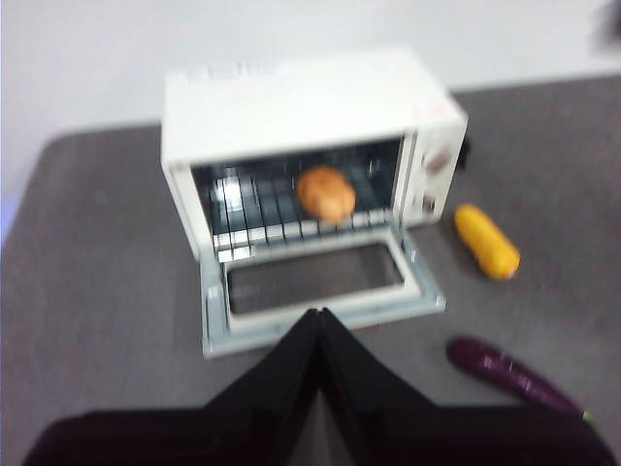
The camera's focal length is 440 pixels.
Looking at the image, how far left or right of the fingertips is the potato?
right: 1.0 centimeters
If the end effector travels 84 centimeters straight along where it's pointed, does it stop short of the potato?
no
